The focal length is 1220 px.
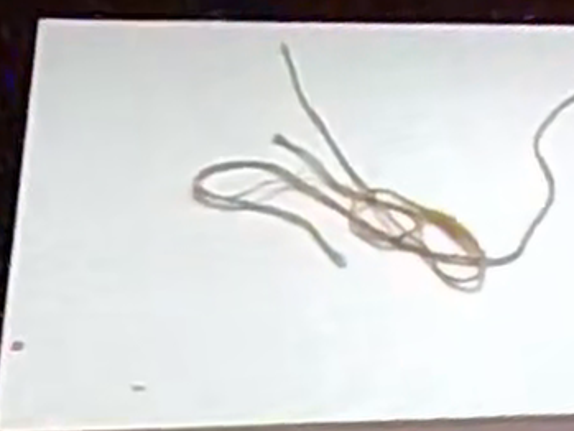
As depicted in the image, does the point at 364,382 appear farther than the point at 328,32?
No

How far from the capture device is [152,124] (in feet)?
1.91

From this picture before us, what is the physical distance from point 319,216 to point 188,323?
0.09 meters

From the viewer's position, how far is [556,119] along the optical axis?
608 millimetres

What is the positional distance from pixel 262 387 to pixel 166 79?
0.22 metres

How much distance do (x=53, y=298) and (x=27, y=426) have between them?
68mm

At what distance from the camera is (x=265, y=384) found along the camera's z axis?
454 mm

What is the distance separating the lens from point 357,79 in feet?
2.09

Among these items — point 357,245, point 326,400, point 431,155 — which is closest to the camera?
point 326,400

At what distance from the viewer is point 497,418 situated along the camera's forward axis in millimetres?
452

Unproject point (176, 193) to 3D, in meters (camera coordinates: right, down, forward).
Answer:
(-0.048, -0.009, 0.537)

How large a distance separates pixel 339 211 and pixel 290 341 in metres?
0.09

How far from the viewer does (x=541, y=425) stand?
452 mm

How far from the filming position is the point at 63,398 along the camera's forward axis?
1.455ft

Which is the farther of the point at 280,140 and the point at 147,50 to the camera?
the point at 147,50

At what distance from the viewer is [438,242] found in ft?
1.72

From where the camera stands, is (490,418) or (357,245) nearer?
(490,418)

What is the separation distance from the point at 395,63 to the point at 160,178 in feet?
0.54

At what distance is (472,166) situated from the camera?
24.37 inches

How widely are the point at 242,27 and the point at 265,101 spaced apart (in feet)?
0.23

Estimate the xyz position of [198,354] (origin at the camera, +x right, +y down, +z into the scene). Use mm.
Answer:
(-34, 53, 464)

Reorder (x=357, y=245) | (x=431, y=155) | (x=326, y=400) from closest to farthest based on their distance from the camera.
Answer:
1. (x=326, y=400)
2. (x=357, y=245)
3. (x=431, y=155)

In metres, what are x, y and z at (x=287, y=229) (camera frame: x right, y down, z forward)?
(0.000, 0.006, 0.529)
